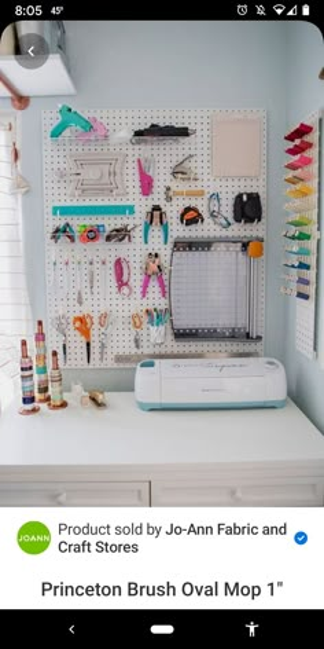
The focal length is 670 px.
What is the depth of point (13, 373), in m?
2.810
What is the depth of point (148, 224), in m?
2.716
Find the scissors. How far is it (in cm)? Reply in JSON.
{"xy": [84, 330], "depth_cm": 277.4}
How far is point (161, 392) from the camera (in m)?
2.503
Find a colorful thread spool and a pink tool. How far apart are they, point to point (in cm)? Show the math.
Colorful thread spool: pixel (41, 365), depth ≈ 261.4 cm
Pink tool: pixel (153, 271), depth ≈ 272.0 cm
Difference across the image ≈ 57.4 cm
Depth difference = 272.0 - 261.4 = 10.6 cm
Distance = sqrt(difference across the image^2 + depth difference^2) = sqrt(57.4^2 + 10.6^2) = 58.4 cm
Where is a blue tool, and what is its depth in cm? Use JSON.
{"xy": [92, 209], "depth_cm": 268.7}
